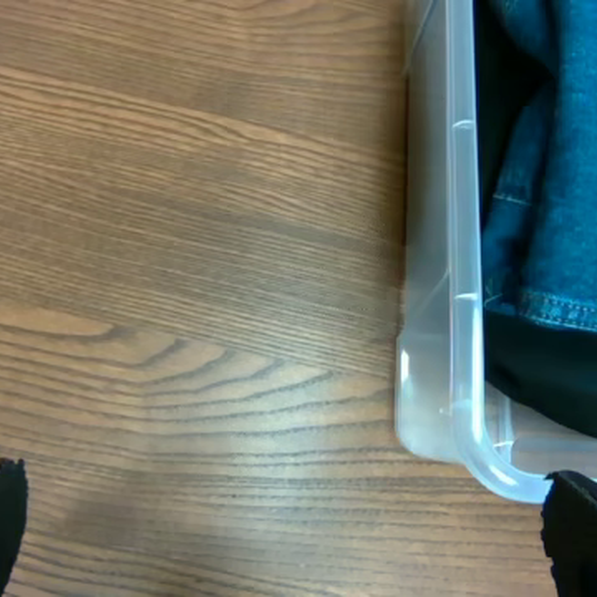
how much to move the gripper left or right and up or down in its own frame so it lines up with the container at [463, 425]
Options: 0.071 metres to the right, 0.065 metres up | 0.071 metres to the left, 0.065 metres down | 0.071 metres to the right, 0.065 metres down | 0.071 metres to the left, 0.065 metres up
0.071 metres to the right, 0.065 metres down

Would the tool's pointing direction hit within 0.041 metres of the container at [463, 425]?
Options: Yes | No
No

